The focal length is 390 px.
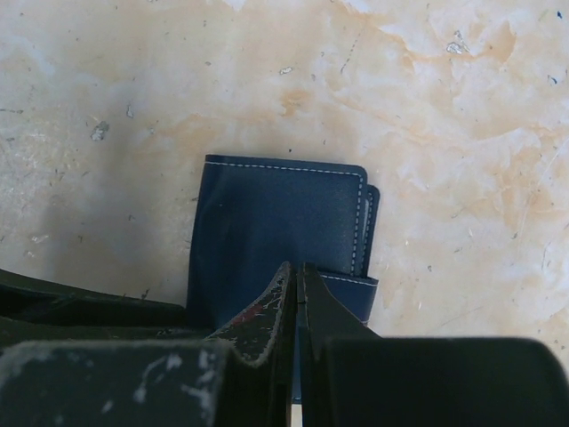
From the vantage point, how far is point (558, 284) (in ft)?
0.644

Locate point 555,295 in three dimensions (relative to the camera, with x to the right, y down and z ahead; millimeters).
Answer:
(146, 44, 196)

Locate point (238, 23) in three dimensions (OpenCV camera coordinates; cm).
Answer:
(-2.0, -8.6, 17.5)

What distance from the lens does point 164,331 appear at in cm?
14.2

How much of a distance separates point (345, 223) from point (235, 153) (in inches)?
2.33

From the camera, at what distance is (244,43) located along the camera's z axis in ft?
0.576

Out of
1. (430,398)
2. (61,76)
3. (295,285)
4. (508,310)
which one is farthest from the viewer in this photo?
(508,310)

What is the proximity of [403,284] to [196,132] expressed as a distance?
122 millimetres

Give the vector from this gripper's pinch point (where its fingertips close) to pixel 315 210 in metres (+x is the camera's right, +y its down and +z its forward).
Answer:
(0.007, -0.023, 0.013)

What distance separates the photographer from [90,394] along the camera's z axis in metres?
0.032

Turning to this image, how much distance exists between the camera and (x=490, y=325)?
193mm

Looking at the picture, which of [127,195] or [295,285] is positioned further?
[127,195]

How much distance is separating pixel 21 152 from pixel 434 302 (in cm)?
19.9

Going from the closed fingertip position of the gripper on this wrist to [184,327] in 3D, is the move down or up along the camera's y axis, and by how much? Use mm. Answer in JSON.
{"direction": "down", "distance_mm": 25}

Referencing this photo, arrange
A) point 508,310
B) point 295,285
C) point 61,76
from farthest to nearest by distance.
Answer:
point 508,310 > point 61,76 > point 295,285

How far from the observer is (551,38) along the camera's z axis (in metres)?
0.192

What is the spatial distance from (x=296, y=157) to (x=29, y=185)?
11.4 cm

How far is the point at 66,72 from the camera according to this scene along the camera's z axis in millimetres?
168

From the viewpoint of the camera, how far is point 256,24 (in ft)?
0.576

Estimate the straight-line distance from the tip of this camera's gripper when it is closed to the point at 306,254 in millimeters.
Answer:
15

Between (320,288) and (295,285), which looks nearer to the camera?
(320,288)

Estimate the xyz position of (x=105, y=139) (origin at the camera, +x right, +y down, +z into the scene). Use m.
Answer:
(-0.077, -0.032, 0.171)

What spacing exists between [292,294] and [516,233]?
140mm

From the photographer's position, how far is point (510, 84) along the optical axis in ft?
0.623

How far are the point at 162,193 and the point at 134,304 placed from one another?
0.050 metres

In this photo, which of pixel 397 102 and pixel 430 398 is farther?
pixel 397 102

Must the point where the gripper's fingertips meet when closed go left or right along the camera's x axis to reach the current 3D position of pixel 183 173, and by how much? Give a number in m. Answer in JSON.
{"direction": "left", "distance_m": 0.050}
